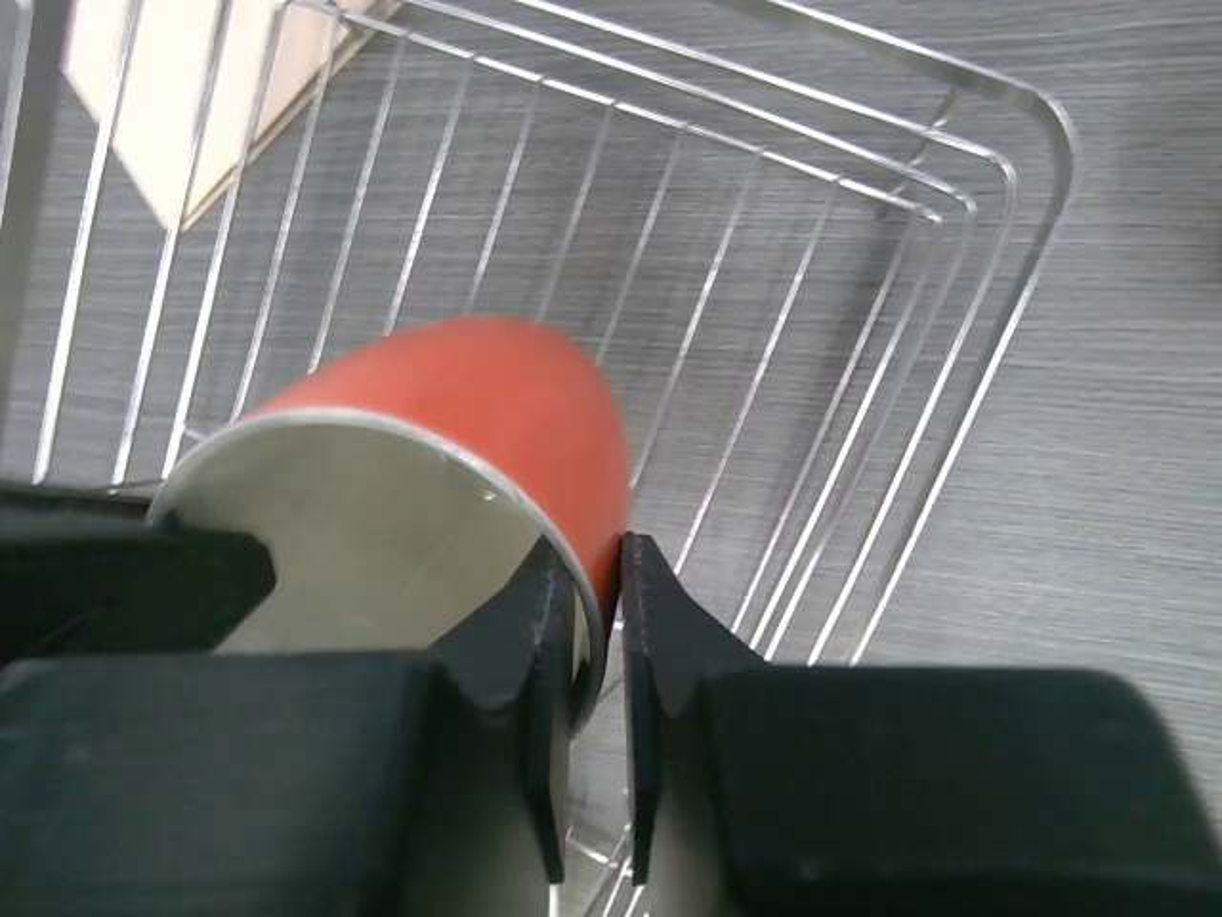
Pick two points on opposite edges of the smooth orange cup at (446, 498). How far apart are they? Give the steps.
Actual size: about 7.1 cm
Edges: (199, 446), (620, 535)
Apparent size = sqrt((620 - 199)^2 + (535 - 446)^2) = 430 px
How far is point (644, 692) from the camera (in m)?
0.077
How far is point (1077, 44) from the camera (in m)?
0.266
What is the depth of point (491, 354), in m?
0.144
